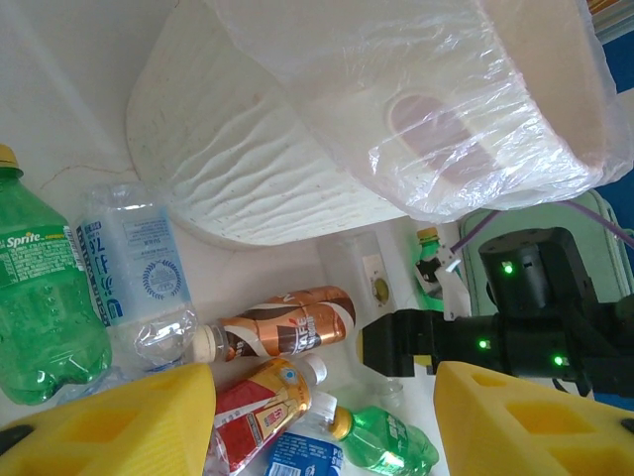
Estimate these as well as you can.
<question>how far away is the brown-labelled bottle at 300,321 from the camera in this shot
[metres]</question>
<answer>0.36 m</answer>
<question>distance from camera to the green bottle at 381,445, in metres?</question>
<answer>0.39 m</answer>
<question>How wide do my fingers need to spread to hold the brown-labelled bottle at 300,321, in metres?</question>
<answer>0.05 m</answer>
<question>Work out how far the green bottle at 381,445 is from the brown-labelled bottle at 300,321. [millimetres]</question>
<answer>159 mm</answer>
